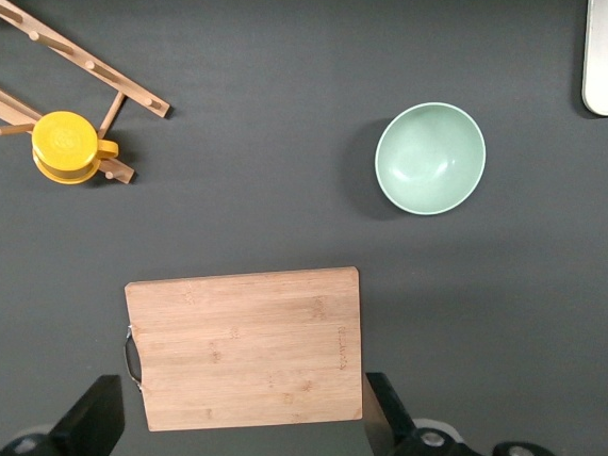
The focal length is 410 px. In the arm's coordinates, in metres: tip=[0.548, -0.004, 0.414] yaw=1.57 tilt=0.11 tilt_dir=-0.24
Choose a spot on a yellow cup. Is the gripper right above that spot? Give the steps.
Yellow cup: at (69, 151)
Where the gripper would land: (270, 231)
Gap right in the picture ~ -0.217 m
Gap up in the picture ~ 0.111 m
Picture right, in the arm's axes = (cos(yaw), sin(yaw)) = (cos(1.57), sin(1.57)) = (0.001, 1.000)
Picture up, in the arm's axes = (-sin(yaw), cos(yaw)) = (-1.000, 0.001)
Move = gap right * picture right + gap up * picture up = -0.217 * (0.001, 1.000) + 0.111 * (-1.000, 0.001) = (-0.111, -0.217) m
New position = tip + move = (0.548, -0.004) + (-0.111, -0.217) = (0.437, -0.221) m
Distance to move = sqrt((-0.111)**2 + (-0.217)**2) = 0.244 m
Lined up (within 0.02 m)? 0.244 >= 0.02, so no
